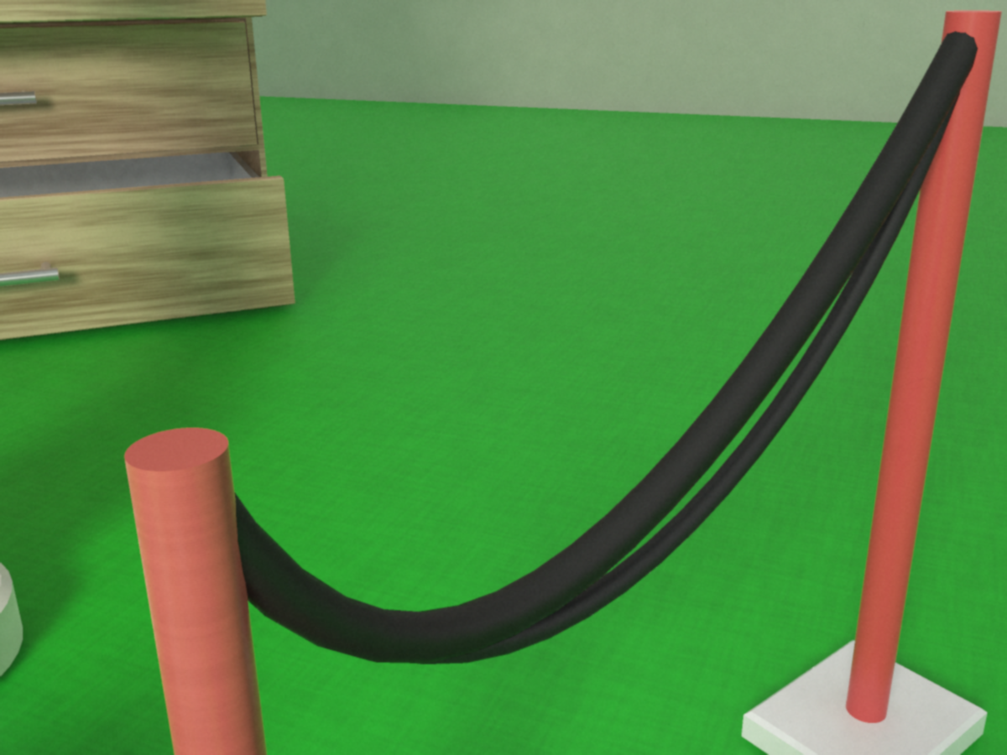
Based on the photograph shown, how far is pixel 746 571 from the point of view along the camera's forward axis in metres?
0.534

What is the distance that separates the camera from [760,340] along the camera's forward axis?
0.962 feet

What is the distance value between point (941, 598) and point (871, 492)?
113 millimetres

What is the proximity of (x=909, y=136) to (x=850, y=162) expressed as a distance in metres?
1.471

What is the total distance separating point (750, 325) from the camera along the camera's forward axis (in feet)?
2.969

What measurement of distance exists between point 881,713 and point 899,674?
0.116ft

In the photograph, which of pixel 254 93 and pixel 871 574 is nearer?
pixel 871 574

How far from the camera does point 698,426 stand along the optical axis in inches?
11.12

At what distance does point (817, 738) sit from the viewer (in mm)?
396

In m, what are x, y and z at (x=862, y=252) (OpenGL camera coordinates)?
(0.107, 0.037, -0.299)

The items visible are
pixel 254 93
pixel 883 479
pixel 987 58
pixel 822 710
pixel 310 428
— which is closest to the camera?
pixel 987 58

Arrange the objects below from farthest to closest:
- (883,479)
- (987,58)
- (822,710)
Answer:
(822,710)
(883,479)
(987,58)

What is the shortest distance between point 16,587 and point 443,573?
22.4 cm

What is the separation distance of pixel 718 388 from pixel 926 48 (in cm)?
159.5

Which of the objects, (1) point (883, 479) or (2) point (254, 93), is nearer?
(1) point (883, 479)

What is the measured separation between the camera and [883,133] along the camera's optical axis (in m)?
1.962

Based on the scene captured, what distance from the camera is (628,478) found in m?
0.634

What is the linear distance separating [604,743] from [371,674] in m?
0.112

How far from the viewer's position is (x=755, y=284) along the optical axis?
1024 mm

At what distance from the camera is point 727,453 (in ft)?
2.184

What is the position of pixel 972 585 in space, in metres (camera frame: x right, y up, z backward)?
(0.242, -0.108, -0.520)

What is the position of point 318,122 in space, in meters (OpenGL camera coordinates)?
(-0.406, 0.561, -2.206)
